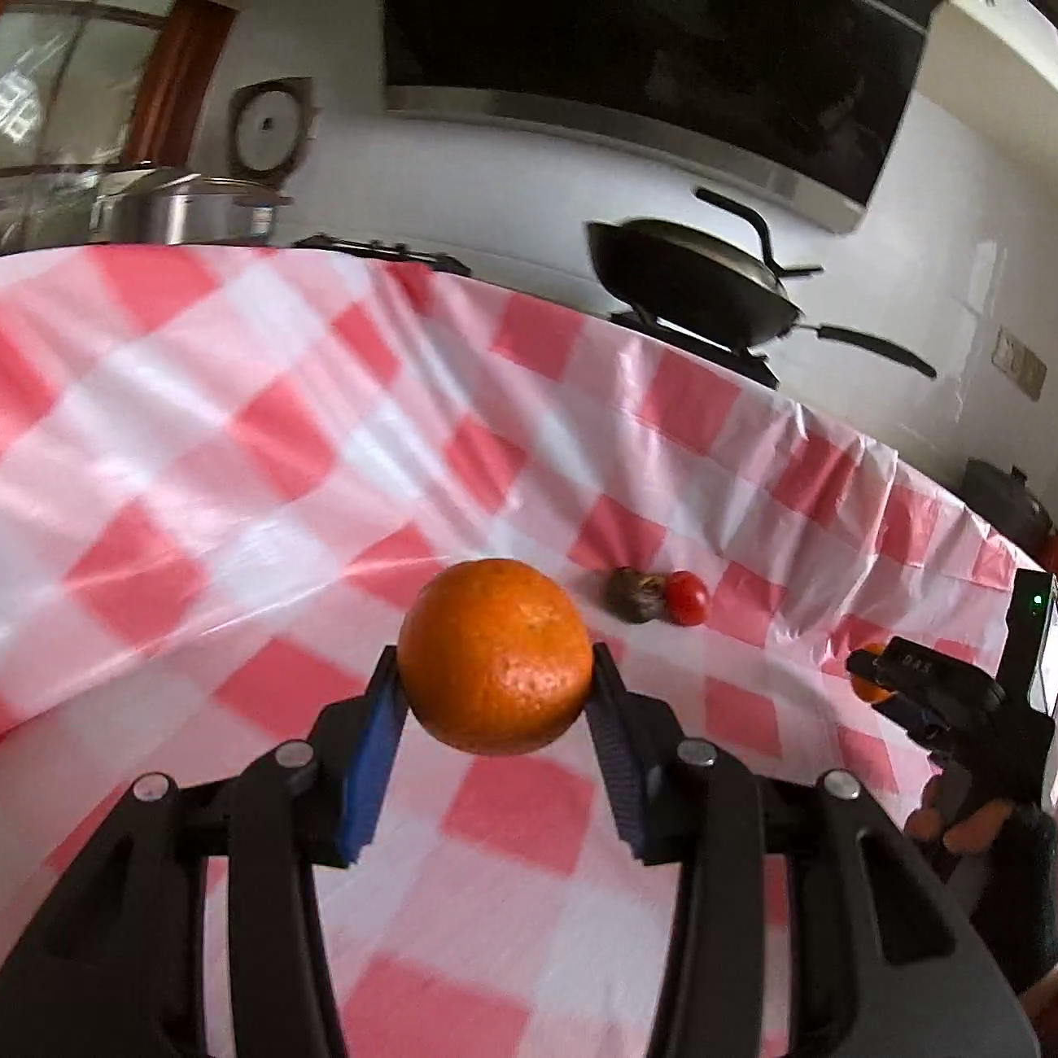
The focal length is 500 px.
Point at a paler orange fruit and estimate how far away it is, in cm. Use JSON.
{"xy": [493, 644], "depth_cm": 9.7}
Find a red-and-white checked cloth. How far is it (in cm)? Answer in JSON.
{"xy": [155, 497], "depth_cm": 18.5}
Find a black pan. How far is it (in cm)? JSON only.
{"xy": [674, 273], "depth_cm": 48.1}
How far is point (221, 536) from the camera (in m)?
0.215
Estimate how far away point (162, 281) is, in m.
0.170
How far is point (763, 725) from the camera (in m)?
0.266
